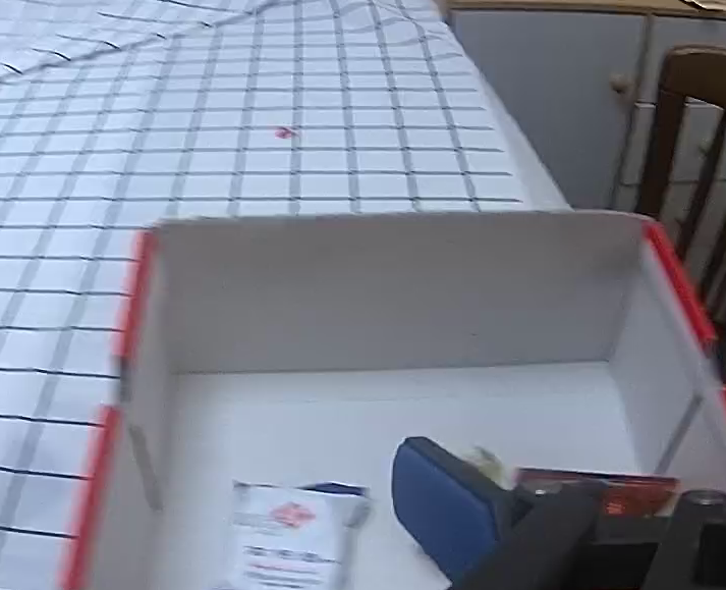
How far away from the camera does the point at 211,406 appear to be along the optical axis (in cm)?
43.0

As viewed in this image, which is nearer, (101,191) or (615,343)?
(615,343)

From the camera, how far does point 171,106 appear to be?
711 mm

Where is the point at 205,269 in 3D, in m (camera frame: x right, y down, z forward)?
(-0.084, -0.014, 0.398)

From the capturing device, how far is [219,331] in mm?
427

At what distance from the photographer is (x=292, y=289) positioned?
41.3 cm

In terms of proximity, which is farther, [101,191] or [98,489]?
[101,191]

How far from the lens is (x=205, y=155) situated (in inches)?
25.23

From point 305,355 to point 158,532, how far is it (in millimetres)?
136

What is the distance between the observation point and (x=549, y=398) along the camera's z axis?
1.460 ft

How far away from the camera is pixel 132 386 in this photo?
0.317m

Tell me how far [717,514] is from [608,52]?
0.989 meters

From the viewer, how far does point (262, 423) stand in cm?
42.3

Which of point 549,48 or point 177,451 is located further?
point 549,48

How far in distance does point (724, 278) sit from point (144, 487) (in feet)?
2.973

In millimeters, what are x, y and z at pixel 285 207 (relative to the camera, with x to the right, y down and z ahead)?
(-60, -68, 586)

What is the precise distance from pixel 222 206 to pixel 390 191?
0.135m
